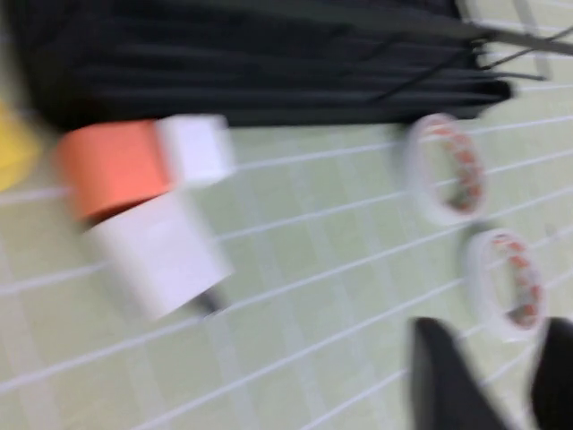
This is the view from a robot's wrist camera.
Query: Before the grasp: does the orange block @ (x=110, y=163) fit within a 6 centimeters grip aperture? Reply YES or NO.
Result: YES
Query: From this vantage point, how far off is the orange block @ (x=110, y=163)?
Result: about 24.3 centimeters
